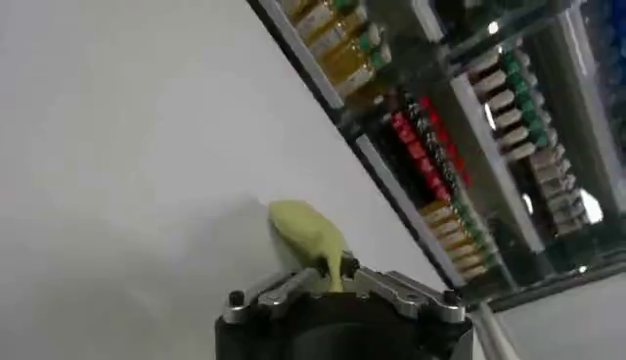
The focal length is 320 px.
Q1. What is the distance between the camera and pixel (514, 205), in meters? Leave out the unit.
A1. 1.236

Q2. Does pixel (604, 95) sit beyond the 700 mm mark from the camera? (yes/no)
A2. yes

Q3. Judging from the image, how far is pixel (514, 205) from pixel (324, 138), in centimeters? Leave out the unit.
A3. 107.7

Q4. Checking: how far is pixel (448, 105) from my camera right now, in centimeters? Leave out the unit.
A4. 132.2

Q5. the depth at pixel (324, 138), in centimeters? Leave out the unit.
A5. 48.7

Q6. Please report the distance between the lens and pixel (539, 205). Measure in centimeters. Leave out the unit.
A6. 127.4

